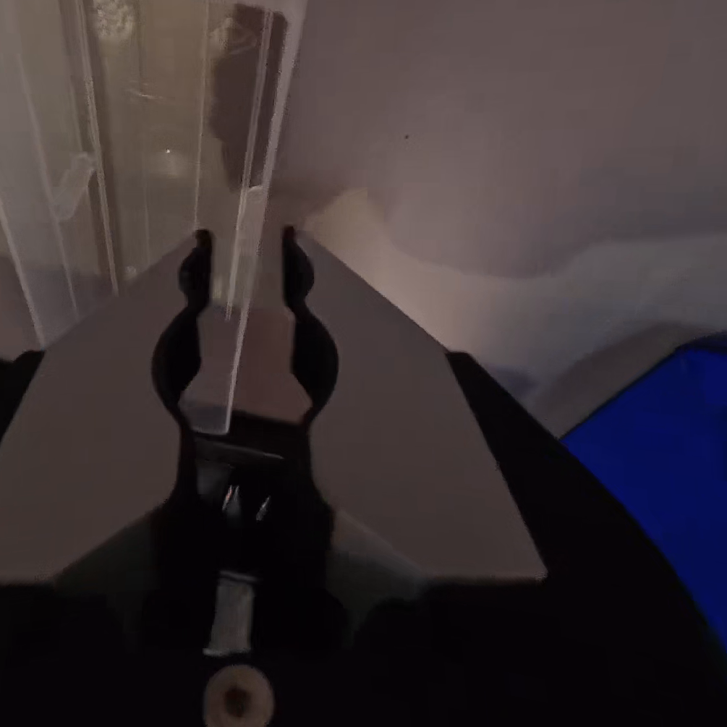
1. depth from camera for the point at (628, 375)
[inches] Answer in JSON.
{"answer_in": 8.6}
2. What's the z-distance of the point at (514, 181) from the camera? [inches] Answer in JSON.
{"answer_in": 5.9}
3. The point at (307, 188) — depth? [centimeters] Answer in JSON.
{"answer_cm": 15.1}
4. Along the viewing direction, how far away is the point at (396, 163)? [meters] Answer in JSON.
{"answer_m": 0.144}
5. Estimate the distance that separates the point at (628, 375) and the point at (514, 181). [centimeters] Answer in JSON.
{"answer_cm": 9.8}
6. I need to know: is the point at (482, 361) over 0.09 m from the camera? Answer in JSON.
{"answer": true}
